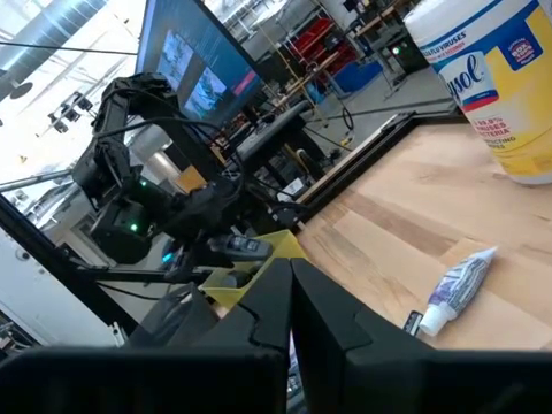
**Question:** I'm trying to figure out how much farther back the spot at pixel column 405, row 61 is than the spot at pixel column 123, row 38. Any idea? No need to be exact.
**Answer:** 116 centimeters

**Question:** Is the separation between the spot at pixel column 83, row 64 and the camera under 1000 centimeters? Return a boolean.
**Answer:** true

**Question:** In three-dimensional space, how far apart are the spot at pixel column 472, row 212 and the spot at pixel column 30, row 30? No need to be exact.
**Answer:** 412 centimeters

